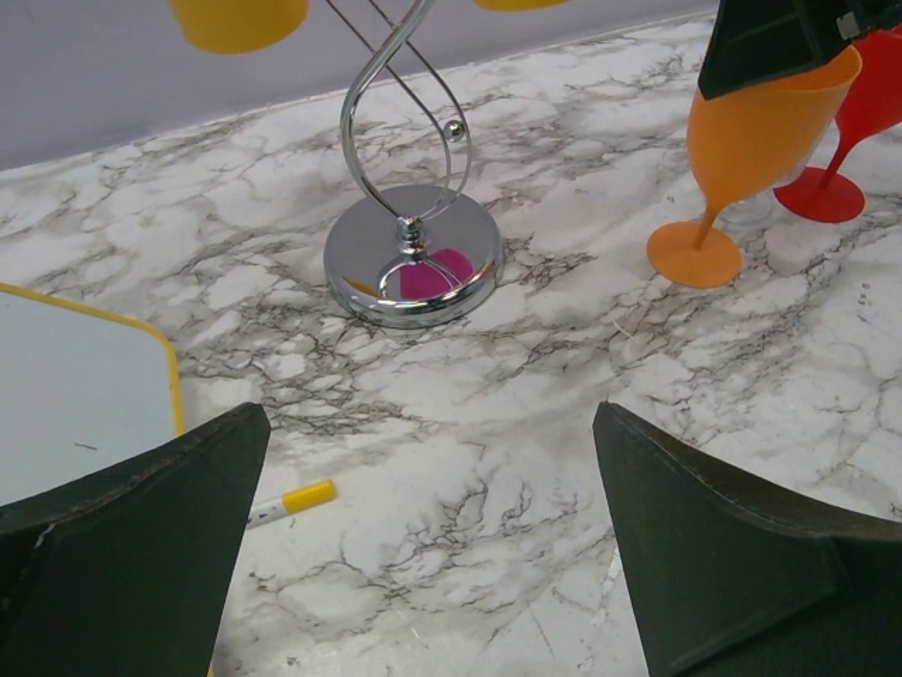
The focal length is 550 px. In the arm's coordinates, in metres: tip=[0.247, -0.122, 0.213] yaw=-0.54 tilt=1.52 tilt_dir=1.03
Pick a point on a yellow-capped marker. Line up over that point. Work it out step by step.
Yellow-capped marker: pixel (289, 501)
Going straight down, the gripper lands at: (456, 596)
Offset right in the picture ≈ -0.101 m
Offset up in the picture ≈ 0.054 m
Picture right, in the arm's axes = (cos(yaw), sin(yaw)) = (cos(-0.54), sin(-0.54)) = (0.858, -0.514)
Picture up, in the arm's axes = (-sin(yaw), cos(yaw)) = (0.514, 0.858)
Move = offset right * picture right + offset up * picture up = -0.101 * (0.858, -0.514) + 0.054 * (0.514, 0.858) = (-0.059, 0.098) m
Target = tip + move = (0.247, -0.122) + (-0.059, 0.098) = (0.188, -0.024) m
Distance to move = sqrt((-0.059)^2 + 0.098^2) = 0.114 m
Lined up already (within 0.02 m)? 0.114 >= 0.02, so no
